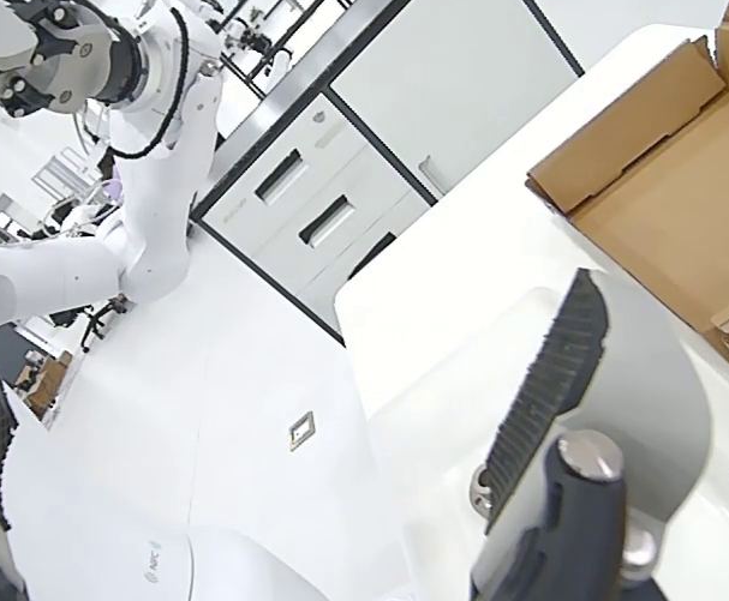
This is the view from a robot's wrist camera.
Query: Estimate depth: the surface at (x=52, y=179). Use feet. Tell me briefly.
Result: 16.7 ft from the camera.
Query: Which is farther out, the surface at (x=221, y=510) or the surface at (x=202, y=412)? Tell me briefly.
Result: The surface at (x=202, y=412), I'd say.
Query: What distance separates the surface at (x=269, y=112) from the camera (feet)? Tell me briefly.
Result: Roughly 3.8 ft.
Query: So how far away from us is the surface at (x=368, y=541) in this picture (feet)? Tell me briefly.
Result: It's 5.0 ft away.
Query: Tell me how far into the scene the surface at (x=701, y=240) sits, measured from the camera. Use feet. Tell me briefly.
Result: About 1.7 ft from the camera.
